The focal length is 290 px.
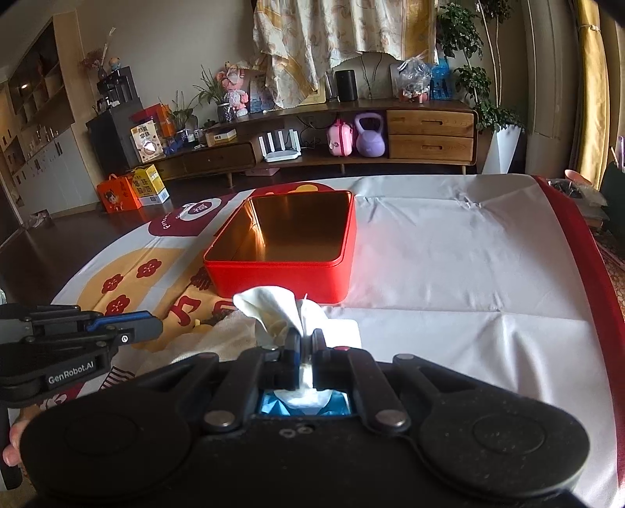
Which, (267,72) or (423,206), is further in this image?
(267,72)

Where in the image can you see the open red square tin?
(285, 274)

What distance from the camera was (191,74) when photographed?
1.727 meters

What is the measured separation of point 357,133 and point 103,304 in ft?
5.117

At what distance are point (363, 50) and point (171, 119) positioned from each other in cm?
157.2

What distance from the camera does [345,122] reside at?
5.144ft

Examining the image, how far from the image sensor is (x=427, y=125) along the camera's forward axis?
134.1 centimetres

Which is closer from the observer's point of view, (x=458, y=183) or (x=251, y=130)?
(x=458, y=183)

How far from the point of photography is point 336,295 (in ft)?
1.100

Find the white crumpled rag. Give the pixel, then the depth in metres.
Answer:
(274, 309), 0.146 metres

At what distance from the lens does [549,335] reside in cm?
23.3

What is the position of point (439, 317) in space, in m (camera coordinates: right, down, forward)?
(0.144, 0.056, 0.291)

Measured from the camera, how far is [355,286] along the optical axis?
0.360m

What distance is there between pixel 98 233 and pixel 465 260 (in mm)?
2500

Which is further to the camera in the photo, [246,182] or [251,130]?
[246,182]

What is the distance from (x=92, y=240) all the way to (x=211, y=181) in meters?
1.105

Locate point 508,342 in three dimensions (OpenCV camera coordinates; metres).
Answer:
(0.210, 0.080, 0.243)

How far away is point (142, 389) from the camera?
0.061 metres

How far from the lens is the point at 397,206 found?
49.1 cm
